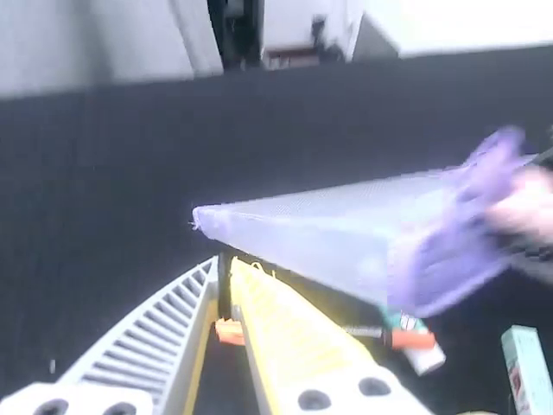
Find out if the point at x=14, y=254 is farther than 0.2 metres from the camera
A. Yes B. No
A
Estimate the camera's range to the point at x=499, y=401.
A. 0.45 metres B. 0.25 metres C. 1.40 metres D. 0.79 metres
B
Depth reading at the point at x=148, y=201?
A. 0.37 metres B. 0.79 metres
A
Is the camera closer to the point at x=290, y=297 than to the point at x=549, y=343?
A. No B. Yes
B
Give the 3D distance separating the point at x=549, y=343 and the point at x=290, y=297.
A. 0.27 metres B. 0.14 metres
A
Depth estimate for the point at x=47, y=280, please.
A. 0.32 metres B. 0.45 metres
A
